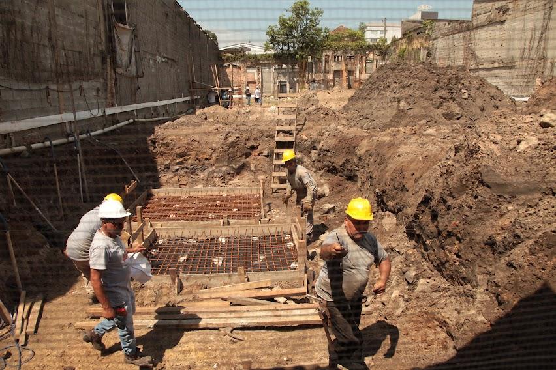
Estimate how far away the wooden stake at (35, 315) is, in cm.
333.4
